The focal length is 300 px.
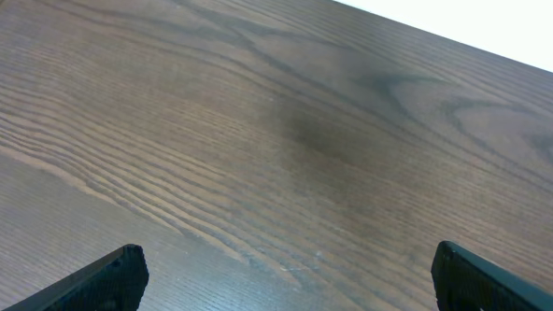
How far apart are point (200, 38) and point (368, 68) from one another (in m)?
0.221

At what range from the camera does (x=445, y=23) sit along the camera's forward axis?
0.380 metres

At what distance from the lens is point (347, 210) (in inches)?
12.96

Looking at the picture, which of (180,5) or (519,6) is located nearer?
(519,6)

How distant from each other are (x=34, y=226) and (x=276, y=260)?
0.872ft

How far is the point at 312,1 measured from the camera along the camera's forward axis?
0.411 metres

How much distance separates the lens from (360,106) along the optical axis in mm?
365

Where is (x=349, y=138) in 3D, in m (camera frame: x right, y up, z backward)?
(0.086, 0.020, -0.353)

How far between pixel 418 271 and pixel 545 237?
0.476 ft

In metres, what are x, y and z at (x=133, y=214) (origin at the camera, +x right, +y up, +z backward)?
(-0.156, -0.064, -0.333)

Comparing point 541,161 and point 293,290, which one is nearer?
point 293,290

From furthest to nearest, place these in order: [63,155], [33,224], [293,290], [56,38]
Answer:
1. [56,38]
2. [63,155]
3. [33,224]
4. [293,290]

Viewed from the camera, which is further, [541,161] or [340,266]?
[541,161]

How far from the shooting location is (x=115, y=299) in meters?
0.082

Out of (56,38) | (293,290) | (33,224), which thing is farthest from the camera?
(56,38)

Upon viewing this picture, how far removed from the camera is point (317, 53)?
387mm

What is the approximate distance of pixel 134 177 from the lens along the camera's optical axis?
0.345m

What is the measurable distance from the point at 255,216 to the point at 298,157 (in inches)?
3.21

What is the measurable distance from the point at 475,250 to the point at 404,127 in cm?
15.2

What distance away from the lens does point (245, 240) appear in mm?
323

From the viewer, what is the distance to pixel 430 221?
12.77 inches

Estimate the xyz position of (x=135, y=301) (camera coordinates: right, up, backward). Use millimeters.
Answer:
(-42, -44, -92)

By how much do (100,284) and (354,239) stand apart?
0.925ft
